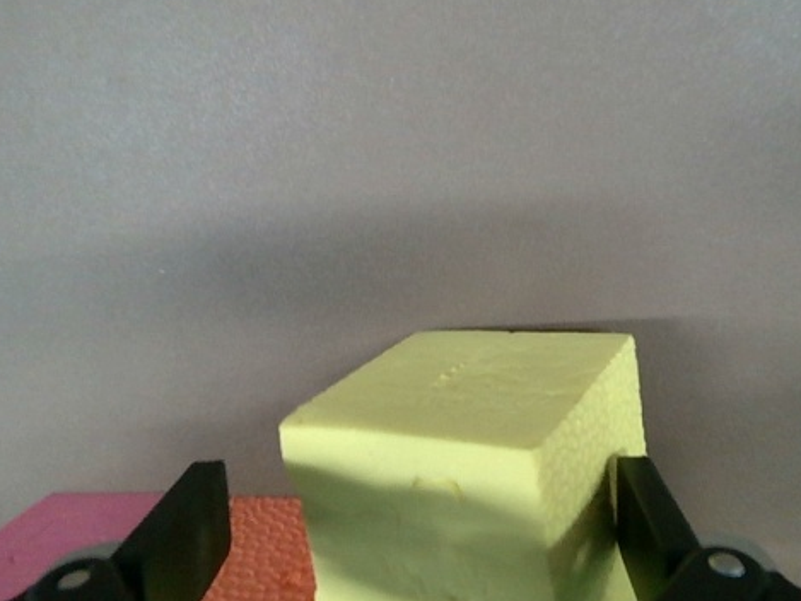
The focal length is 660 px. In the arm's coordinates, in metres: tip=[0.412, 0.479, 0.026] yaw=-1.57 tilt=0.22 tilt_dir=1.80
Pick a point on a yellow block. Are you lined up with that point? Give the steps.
Yellow block: pixel (473, 472)
Where the gripper would land: (425, 466)
Error right in the image: about 0.019 m
Error up in the image: about 0.021 m
Image right, in the arm's axes = (cos(yaw), sin(yaw)) = (cos(-1.57), sin(-1.57)) = (0.001, -1.000)
Image up, in the arm's axes = (-sin(yaw), cos(yaw)) = (1.000, 0.001)
Move = error right * image right + error up * image up = 0.019 * (0.001, -1.000) + 0.021 * (1.000, 0.001) = (0.021, -0.019) m
Target = tip + move = (0.412, 0.479) + (0.021, -0.019) = (0.433, 0.460) m
Distance to move = sqrt(0.021^2 + (-0.019)^2) = 0.028 m
Lined up (within 0.02 m)? 0.028 >= 0.02, so no
